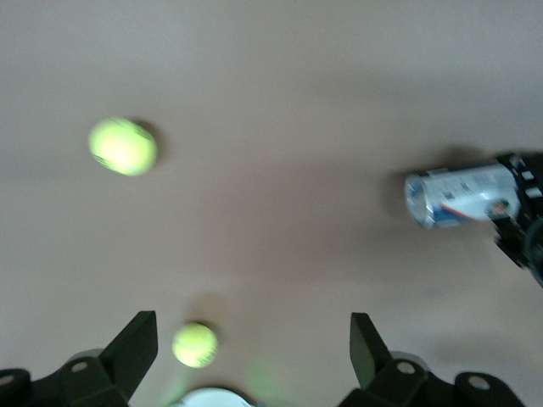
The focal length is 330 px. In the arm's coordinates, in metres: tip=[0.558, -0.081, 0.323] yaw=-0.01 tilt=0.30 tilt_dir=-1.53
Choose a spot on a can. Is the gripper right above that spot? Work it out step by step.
Can: pixel (444, 197)
Where the gripper would land: (262, 164)
Error right in the picture ~ 0.226 m
Error up in the picture ~ -0.027 m
Picture right, in the arm's axes = (cos(yaw), sin(yaw)) = (cos(-0.01), sin(-0.01)) = (1.000, -0.010)
Picture up, in the arm's axes = (-sin(yaw), cos(yaw)) = (0.010, 1.000)
Move = error right * picture right + error up * picture up = 0.226 * (1.000, -0.010) + (-0.027) * (0.010, 1.000) = (0.226, -0.029) m
Target = tip + move = (0.558, -0.081) + (0.226, -0.029) = (0.784, -0.110) m
Distance to move = sqrt(0.226**2 + (-0.029)**2) = 0.228 m
Lined up (within 0.02 m)? 0.228 >= 0.02, so no
